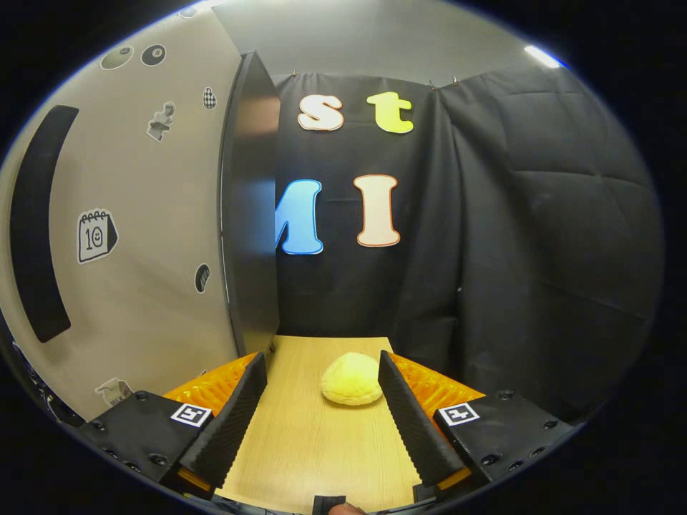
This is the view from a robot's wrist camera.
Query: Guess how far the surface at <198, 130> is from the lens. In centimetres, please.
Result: The depth is 21.7 centimetres.
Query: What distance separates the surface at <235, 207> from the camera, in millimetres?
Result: It's 345 millimetres away.
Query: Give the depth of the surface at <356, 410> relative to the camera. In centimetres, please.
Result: Roughly 41.5 centimetres from the viewpoint.
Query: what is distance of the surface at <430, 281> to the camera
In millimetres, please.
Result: 823 millimetres.
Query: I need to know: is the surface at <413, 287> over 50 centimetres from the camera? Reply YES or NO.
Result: YES.
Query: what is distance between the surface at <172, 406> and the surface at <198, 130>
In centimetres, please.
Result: About 33.7 centimetres apart.
